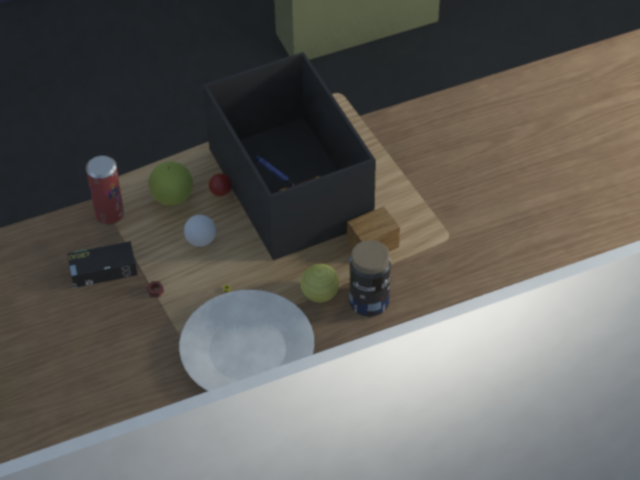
[request] Estimate depth: pixel (382,216).
[reply] Around 2.64 m.
[request] Estimate the distance between the camera and the block @ (374,229).
[reply] 2.62 m or so.
[request] What's the depth of the ball @ (220,184) in this frame?
[reply] The camera is 2.72 m from the ball @ (220,184).
[request] i need the depth for pixel (488,90)
[reply] Around 2.92 m.
[request] If I drew a straight line from pixel (333,293) to the plate @ (243,337), how long would it be?
[reply] It's about 0.17 m.
[request] Taking 6 m as the threshold, is the plate @ (243,337) beyond it from the camera?
[reply] no
[request] From the camera, how far is pixel (301,120)?
[reply] I'd say 2.87 m.
